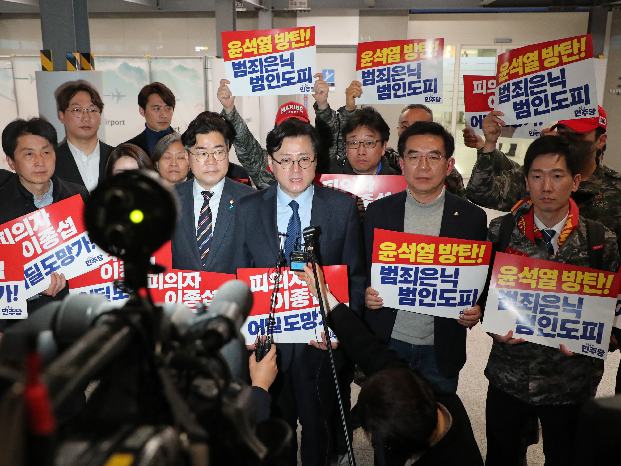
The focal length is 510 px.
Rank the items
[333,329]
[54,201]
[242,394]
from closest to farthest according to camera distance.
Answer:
[242,394] → [333,329] → [54,201]

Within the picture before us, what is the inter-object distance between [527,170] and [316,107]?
1.97m

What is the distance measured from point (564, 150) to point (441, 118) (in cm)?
969

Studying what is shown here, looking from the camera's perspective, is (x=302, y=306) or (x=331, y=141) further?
(x=331, y=141)

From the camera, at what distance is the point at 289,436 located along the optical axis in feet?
2.82

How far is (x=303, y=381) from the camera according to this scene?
2503 millimetres

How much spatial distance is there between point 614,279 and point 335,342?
1.21 metres

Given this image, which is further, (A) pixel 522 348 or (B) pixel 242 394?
(A) pixel 522 348

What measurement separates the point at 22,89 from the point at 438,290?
7.26 meters

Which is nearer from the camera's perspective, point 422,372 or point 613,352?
point 422,372

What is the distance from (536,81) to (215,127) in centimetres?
222

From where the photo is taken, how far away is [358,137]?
3477mm

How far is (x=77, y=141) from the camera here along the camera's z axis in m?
3.57

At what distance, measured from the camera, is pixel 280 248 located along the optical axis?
245 centimetres

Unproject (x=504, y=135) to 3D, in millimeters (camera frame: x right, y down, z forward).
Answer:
(2166, -1087, 5830)

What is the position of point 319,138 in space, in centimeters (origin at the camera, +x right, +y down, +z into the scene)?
(5, -50, 273)

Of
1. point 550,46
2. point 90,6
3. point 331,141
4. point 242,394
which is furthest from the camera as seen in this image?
point 90,6

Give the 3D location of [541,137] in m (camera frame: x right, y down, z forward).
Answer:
(1.08, -0.45, 2.45)

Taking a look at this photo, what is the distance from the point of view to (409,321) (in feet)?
8.39

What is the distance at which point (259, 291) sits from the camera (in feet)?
7.84

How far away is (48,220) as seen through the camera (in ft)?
8.33

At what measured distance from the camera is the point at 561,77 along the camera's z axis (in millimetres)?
3473

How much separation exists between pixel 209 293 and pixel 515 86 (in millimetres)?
2564
